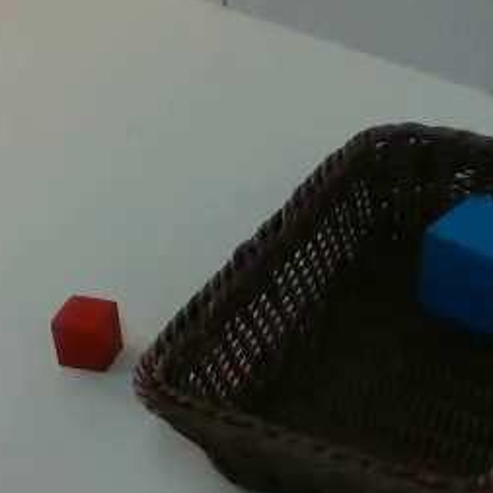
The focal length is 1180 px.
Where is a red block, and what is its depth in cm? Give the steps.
Position in the image: (84, 326)
Opposite edges: (86, 297), (86, 369)
Size in pixels = 369 − 297 = 72 px
Actual size ≈ 4.0 cm
Depth = focal length × actual size ÷ size in pixels = 1180 × 4.0 ÷ 72 = 65.6 cm
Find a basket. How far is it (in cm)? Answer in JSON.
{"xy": [326, 394], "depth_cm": 61.3}
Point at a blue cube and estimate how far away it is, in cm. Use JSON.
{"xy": [488, 248], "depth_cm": 61.0}
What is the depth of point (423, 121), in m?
0.857
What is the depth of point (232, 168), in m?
0.818
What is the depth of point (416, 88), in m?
0.894
